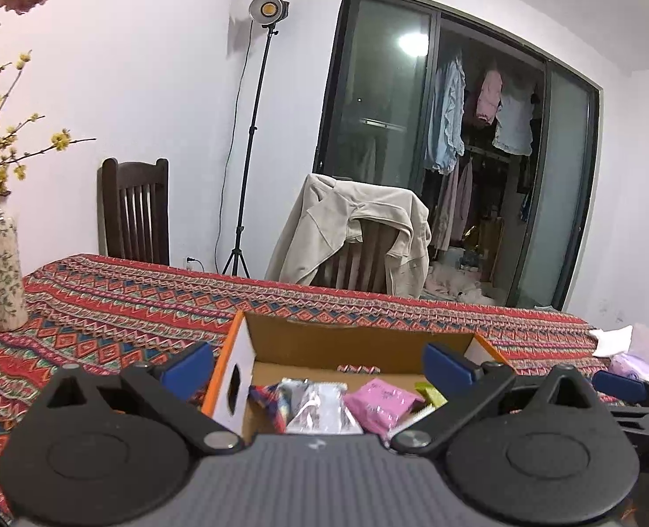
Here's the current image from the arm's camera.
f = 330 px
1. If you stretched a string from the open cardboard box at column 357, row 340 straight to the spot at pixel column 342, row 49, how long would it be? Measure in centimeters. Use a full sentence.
Between the open cardboard box at column 357, row 340 and the spot at pixel column 342, row 49, the distance is 197.1 cm.
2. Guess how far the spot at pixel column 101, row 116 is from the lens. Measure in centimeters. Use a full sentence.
Along the camera's viewing axis, the spot at pixel column 101, row 116 is 62.8 cm out.
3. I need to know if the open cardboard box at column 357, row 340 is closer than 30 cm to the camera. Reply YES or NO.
NO
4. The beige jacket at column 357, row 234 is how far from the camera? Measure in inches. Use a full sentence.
The distance from the camera to the beige jacket at column 357, row 234 is 48.2 in.
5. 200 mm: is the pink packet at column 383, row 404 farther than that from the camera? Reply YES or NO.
YES
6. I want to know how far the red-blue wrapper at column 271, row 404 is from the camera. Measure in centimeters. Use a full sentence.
From the lens, the red-blue wrapper at column 271, row 404 is about 28.9 cm away.
